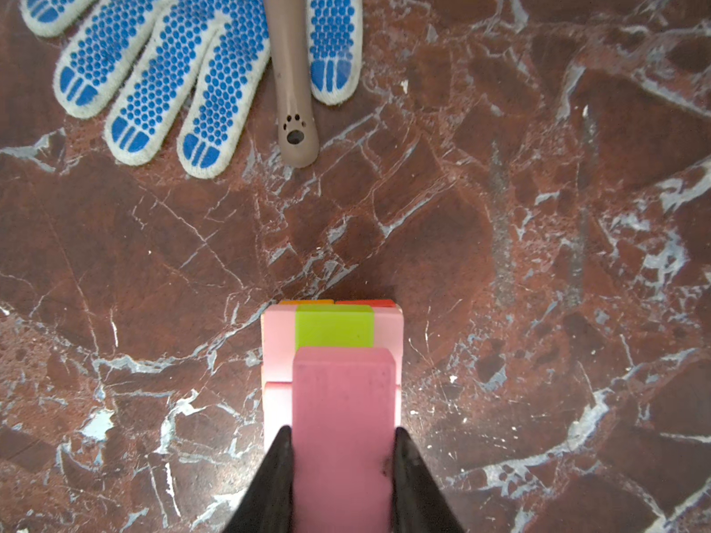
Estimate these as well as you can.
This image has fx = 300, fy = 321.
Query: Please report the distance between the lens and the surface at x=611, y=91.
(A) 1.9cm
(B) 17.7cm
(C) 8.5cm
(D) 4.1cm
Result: B
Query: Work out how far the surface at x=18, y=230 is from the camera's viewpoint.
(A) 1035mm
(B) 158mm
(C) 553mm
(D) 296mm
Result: B
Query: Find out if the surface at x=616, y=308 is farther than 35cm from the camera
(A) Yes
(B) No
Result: B
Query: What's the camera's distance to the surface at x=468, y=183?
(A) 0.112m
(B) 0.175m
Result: B
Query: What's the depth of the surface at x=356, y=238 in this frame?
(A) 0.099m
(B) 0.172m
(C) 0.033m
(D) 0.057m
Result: B
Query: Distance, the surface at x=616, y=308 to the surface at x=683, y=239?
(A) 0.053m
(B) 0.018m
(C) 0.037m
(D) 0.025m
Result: A
